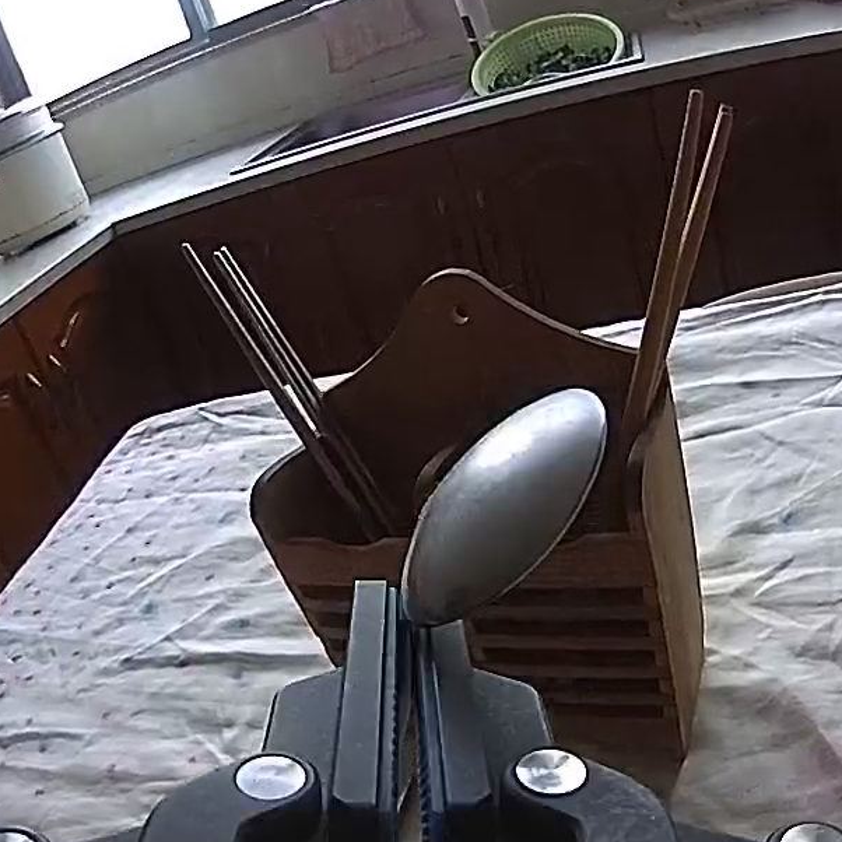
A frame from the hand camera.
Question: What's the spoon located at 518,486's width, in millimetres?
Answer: The spoon located at 518,486: about 17 millimetres.

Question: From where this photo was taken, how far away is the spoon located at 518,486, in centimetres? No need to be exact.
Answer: It's about 11 centimetres away.

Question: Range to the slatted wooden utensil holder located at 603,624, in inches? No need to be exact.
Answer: Roughly 11 inches from the viewpoint.

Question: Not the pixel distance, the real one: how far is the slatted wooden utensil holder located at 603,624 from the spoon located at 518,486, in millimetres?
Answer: approx 192 millimetres

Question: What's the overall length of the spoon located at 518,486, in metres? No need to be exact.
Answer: It comes to about 0.04 metres.

